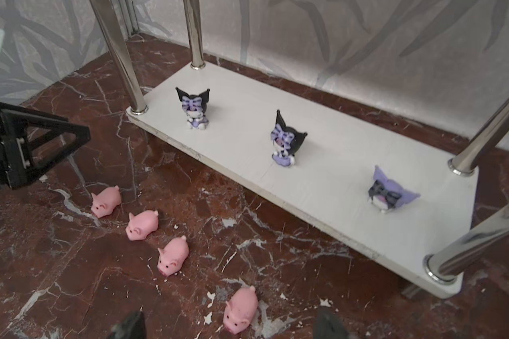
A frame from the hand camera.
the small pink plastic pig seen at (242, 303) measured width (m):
0.033
